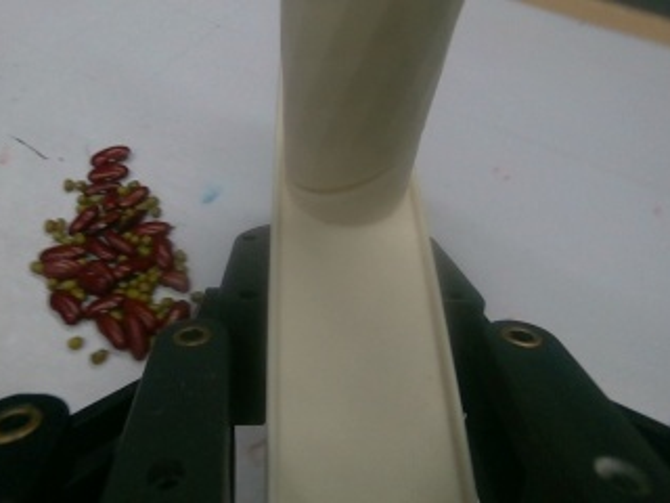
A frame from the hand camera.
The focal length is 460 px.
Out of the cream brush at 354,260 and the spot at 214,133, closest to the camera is the cream brush at 354,260.
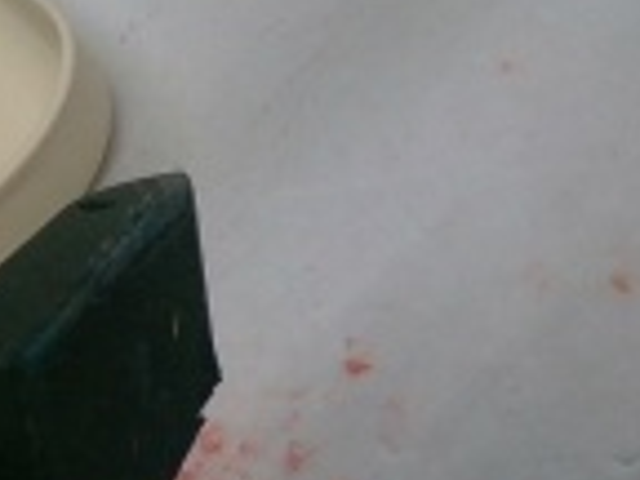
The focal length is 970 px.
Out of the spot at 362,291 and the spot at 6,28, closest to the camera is the spot at 362,291.
